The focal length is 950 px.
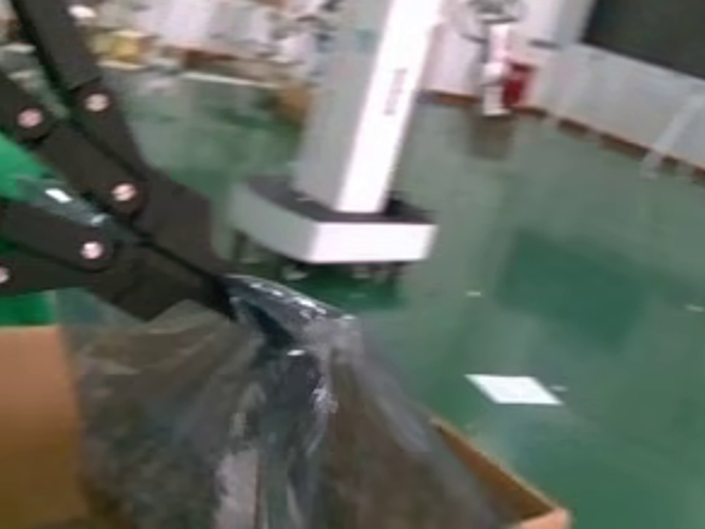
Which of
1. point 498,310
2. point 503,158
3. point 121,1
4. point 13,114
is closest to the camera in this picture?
point 13,114

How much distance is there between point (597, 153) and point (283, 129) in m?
2.427

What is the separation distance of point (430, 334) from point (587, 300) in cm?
107.4

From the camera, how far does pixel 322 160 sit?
3262 mm

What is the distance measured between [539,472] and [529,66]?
512.2 centimetres

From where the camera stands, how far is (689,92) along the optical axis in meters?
6.293

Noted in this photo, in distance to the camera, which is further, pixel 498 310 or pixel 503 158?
pixel 503 158

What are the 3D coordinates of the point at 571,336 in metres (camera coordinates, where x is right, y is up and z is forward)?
(0.792, -0.262, 3.420)

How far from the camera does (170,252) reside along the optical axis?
0.238 meters

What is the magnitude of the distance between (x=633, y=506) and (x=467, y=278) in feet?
4.968

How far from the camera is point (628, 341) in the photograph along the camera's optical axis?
3528 mm

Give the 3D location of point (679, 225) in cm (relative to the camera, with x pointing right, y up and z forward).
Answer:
(195.5, 23.1, 561.4)

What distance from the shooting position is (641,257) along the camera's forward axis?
4.764m

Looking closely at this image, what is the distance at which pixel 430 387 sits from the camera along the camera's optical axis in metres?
2.705

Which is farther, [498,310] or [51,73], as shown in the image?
[498,310]

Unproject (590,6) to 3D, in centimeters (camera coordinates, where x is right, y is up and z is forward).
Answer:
(164.3, 178.5, 649.6)

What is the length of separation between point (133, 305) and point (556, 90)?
272.50 inches

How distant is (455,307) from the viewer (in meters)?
3.387

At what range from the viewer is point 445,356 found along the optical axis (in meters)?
2.944

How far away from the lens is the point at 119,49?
5.472 metres

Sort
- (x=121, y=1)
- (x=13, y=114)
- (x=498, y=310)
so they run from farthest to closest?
(x=121, y=1) > (x=498, y=310) > (x=13, y=114)

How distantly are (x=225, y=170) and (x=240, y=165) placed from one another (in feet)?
0.602
